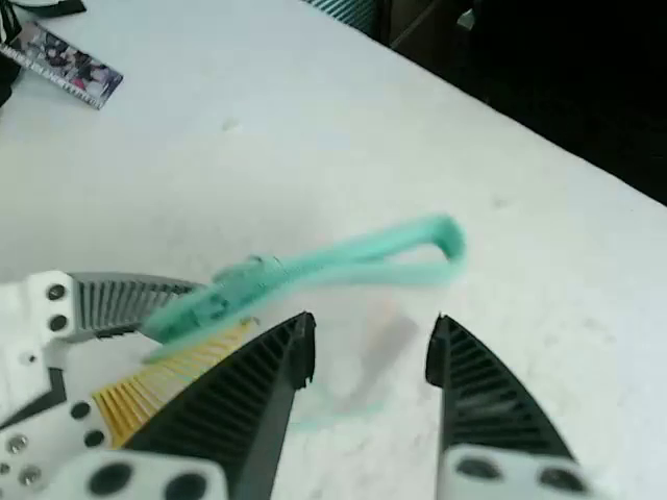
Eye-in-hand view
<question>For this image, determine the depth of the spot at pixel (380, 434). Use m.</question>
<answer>0.352 m</answer>
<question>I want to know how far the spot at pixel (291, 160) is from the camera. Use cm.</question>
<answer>46.9 cm</answer>
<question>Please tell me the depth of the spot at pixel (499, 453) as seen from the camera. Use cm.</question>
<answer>7.6 cm</answer>
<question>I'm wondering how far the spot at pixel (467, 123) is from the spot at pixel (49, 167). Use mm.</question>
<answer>419 mm</answer>
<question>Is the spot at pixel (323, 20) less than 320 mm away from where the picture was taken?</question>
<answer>nope</answer>
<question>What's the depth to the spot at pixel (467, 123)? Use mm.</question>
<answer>510 mm</answer>
